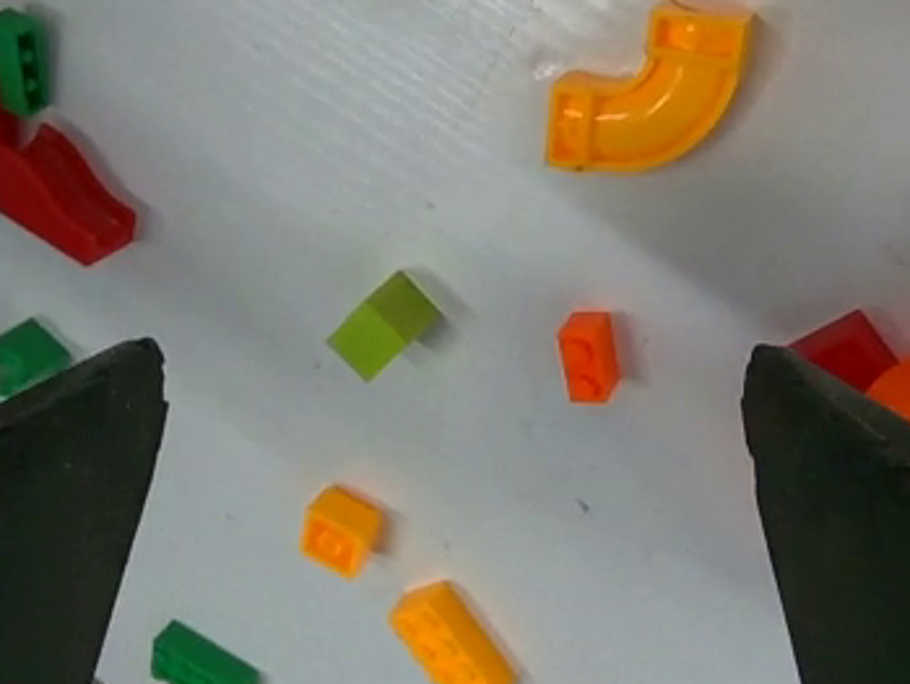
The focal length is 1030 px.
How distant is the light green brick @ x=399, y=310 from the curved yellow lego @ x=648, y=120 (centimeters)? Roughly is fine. approximately 7 cm
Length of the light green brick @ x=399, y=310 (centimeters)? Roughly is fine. approximately 2 cm
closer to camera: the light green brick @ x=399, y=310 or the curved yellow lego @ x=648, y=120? the curved yellow lego
